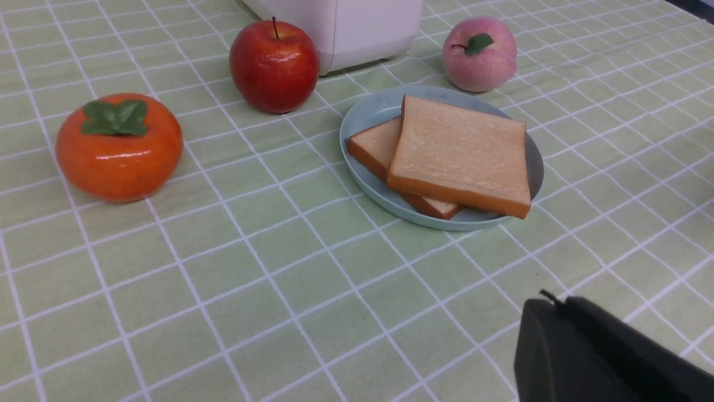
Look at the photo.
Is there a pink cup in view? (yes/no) no
Estimate depth: the spot at pixel x=629, y=261. 41.3 cm from the camera.
